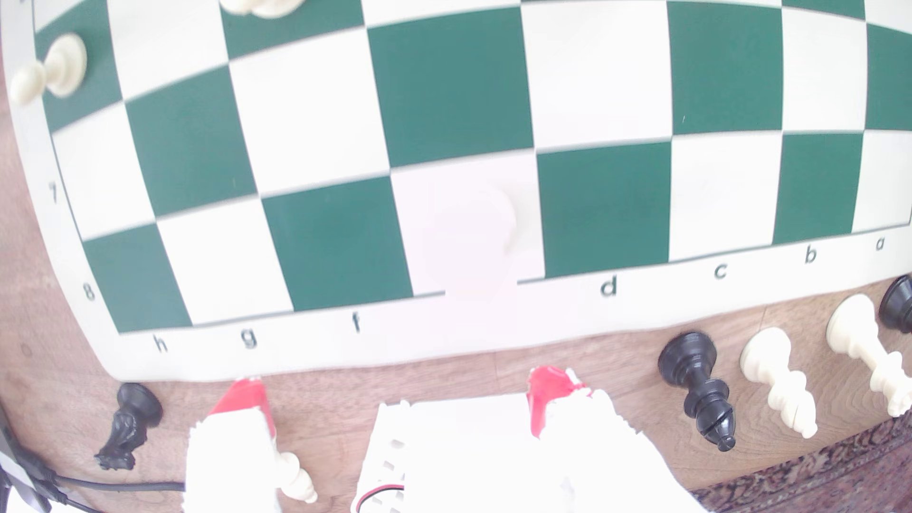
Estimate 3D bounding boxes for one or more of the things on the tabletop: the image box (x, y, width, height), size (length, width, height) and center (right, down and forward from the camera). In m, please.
1. black chess piece: [658, 332, 77, 120], [0.019, 0.012, 0.040], [0.072, 0.038, 0.159] m

